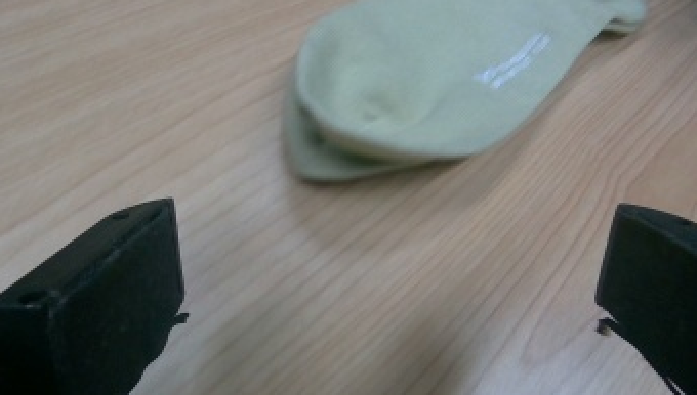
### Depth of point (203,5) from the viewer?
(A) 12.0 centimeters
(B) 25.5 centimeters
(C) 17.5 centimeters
C

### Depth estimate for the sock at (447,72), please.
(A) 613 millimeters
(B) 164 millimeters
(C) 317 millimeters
B

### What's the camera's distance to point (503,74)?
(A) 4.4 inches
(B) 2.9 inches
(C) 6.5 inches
C

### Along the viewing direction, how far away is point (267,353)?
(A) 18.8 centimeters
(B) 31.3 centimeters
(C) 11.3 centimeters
C

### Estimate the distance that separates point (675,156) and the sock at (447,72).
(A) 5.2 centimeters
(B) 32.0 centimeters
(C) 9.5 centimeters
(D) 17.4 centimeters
C

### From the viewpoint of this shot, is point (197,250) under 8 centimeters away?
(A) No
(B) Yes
A

